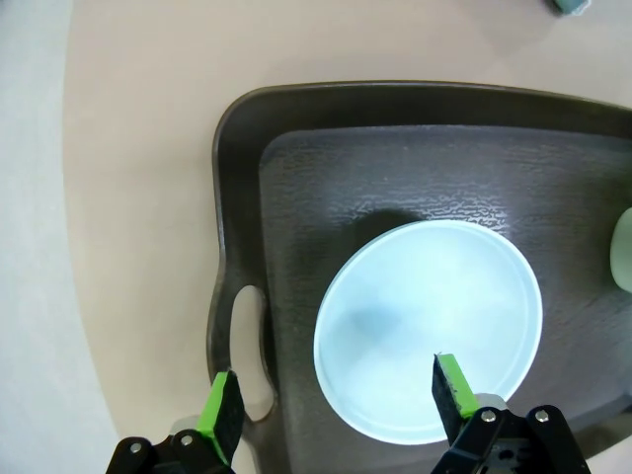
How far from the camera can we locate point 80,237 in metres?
0.183

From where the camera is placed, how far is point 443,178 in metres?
0.200

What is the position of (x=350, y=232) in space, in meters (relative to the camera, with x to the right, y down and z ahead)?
(0.022, -0.007, 0.199)

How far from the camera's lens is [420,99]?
0.186 metres

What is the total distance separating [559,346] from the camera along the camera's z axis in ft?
0.761

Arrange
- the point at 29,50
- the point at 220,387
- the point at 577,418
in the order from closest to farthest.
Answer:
the point at 220,387 → the point at 29,50 → the point at 577,418

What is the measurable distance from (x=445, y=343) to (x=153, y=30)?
258 millimetres

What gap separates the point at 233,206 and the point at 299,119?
5.9 centimetres

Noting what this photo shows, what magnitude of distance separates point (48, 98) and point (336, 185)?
193 millimetres

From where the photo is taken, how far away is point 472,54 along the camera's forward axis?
8.05 inches

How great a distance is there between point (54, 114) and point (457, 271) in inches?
10.28

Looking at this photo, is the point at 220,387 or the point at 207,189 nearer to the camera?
the point at 220,387

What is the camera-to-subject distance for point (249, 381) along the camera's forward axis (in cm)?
20.8

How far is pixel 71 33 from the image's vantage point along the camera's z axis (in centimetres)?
16.8

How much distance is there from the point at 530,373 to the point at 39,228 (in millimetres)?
366

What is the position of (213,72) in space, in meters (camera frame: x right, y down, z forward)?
(-0.056, -0.099, 0.185)

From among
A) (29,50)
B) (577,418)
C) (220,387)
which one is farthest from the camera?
(577,418)

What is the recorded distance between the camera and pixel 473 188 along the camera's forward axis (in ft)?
0.665

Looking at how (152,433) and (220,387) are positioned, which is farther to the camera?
(152,433)

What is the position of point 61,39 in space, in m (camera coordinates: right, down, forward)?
(-0.165, -0.136, 0.167)

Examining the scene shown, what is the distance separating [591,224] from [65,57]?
15.55 inches

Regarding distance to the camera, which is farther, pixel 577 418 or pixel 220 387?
pixel 577 418

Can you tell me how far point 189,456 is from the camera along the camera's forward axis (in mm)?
84
